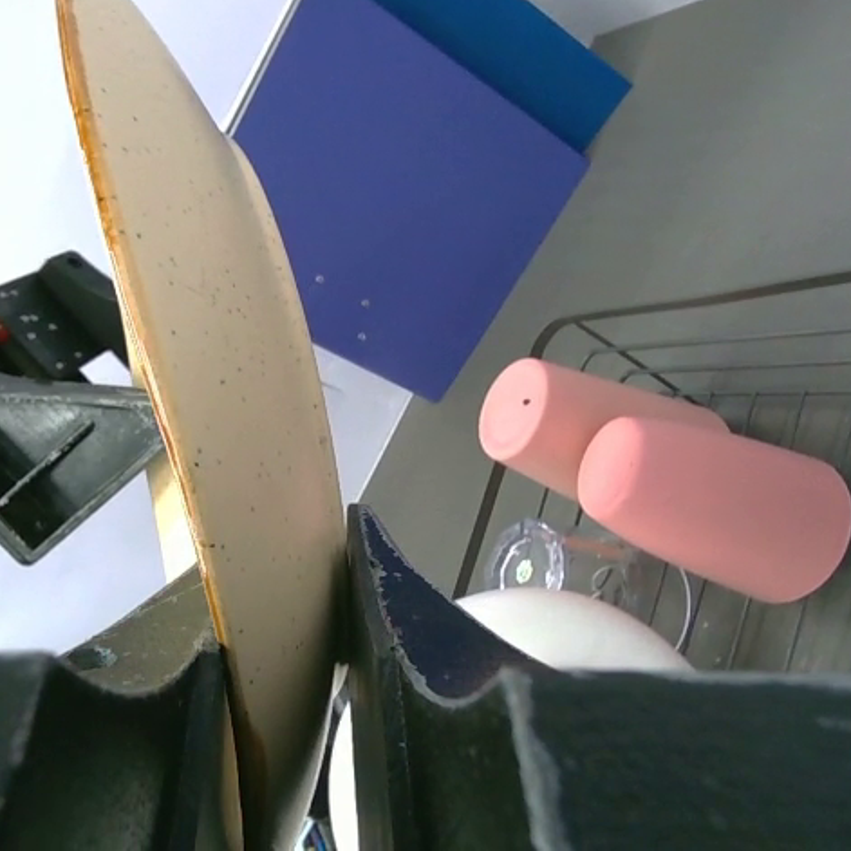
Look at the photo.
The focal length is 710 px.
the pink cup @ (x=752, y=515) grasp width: 6.8 centimeters
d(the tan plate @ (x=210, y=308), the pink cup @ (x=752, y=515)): 32.1 centimeters
